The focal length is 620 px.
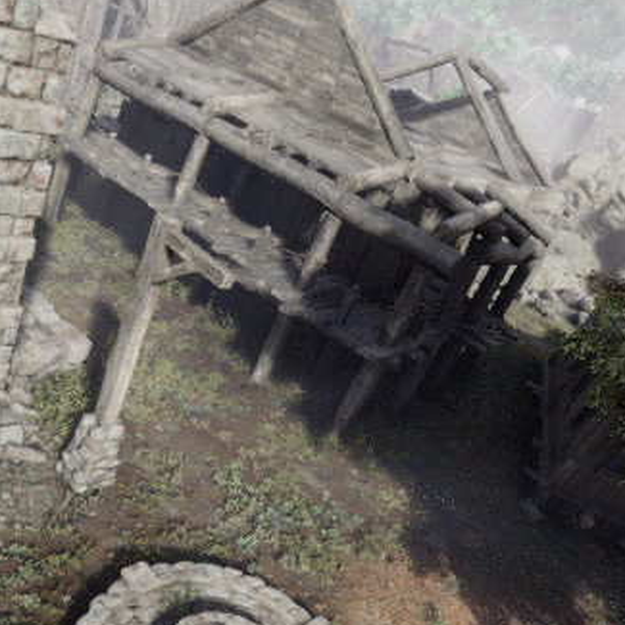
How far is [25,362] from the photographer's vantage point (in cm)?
1137

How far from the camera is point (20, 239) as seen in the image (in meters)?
9.44

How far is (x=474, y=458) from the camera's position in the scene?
15.9 m

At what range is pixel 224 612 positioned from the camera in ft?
27.1

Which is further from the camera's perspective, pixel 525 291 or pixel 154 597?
pixel 525 291

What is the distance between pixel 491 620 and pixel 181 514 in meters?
5.74

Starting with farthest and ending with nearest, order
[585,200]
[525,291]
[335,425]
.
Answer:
1. [585,200]
2. [525,291]
3. [335,425]

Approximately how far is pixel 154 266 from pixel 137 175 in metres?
9.03

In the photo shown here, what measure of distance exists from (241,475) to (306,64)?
35.6ft

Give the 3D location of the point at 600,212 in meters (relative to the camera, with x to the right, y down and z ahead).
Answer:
(14.57, -4.86, 35.93)

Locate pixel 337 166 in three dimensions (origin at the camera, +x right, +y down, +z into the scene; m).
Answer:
(0.44, -3.14, 14.39)

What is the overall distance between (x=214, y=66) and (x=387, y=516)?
13.0m

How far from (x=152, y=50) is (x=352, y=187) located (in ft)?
27.1

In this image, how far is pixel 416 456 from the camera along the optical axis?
49.1 ft

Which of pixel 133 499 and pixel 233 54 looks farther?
pixel 233 54

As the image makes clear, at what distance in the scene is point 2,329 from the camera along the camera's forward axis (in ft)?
33.0

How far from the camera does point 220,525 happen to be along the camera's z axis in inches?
403

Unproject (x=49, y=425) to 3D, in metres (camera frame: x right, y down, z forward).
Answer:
(-4.94, 2.12, 10.75)

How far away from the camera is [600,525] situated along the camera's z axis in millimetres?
14774

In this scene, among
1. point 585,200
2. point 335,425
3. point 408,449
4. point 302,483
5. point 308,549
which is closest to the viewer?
point 308,549

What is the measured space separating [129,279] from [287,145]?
633cm

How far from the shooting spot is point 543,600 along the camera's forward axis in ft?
38.8

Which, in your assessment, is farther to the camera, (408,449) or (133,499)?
(408,449)
